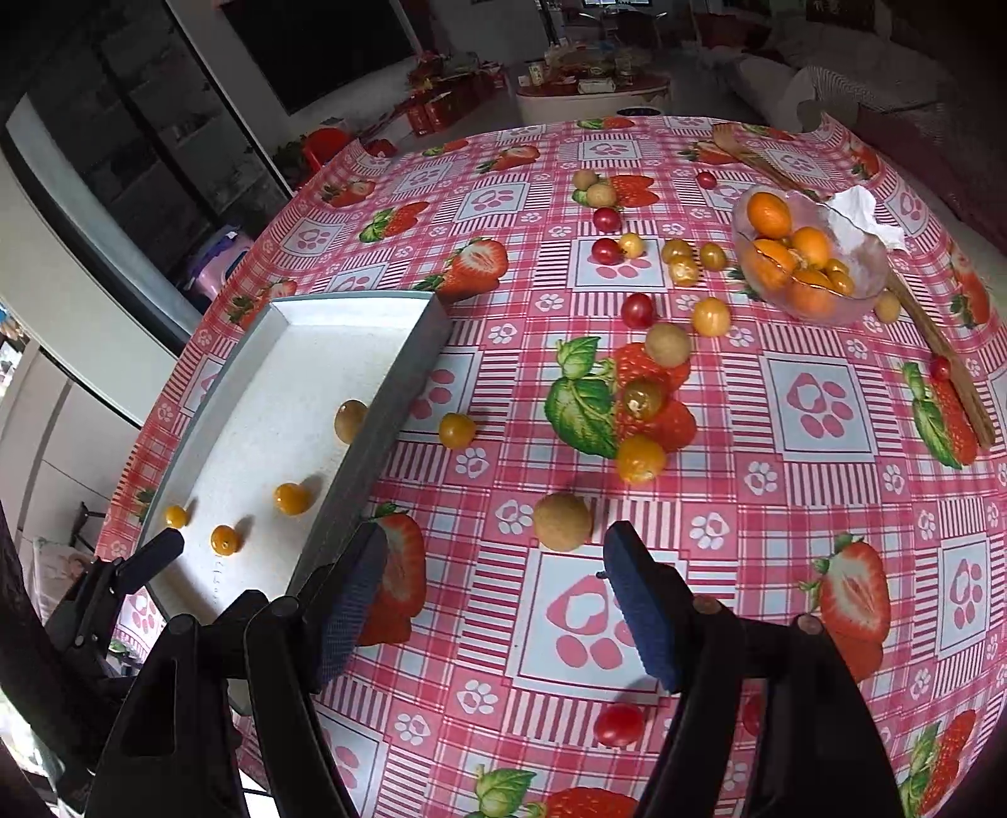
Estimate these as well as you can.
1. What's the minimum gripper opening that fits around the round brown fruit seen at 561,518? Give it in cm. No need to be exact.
3 cm.
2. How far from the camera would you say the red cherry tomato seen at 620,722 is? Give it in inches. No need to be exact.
5 in.
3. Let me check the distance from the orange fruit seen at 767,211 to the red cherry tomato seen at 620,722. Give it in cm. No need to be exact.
31 cm.
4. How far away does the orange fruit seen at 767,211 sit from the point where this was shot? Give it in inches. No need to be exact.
7 in.
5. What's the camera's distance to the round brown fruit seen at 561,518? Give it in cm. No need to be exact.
16 cm.
